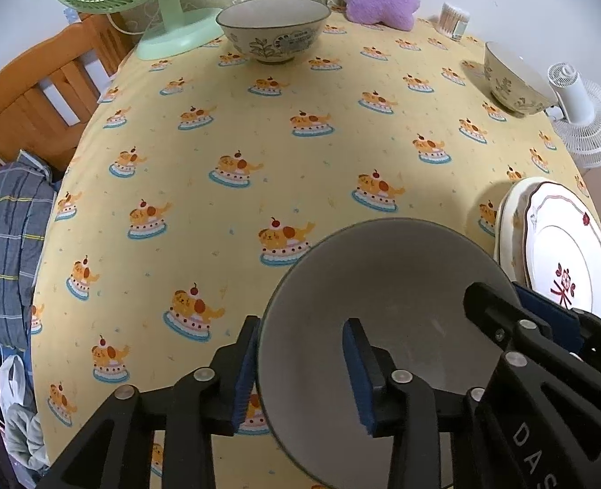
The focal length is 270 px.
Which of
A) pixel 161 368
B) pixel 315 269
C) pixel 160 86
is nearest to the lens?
pixel 315 269

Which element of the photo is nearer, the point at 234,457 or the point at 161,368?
the point at 234,457

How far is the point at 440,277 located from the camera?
0.410 ft

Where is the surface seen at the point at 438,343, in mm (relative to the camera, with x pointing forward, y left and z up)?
(128, -76, -54)

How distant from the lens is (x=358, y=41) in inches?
11.89

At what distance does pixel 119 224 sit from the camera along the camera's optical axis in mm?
192

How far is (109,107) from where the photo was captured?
250 millimetres

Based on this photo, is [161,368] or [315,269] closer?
[315,269]

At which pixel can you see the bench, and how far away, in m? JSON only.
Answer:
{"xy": [298, 166], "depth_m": 0.212}

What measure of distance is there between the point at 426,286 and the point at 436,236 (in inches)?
1.08

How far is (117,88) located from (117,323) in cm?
32.0

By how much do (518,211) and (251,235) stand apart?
0.20 m

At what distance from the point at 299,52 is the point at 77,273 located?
311 mm

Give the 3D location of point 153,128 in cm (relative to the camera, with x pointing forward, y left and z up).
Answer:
(23.2, 15.1, 12.0)

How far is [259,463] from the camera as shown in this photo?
13.2 cm

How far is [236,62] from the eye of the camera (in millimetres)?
275

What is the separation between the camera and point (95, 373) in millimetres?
146

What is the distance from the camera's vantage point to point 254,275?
180mm

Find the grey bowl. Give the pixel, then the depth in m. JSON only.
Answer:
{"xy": [386, 321], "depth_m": 0.135}
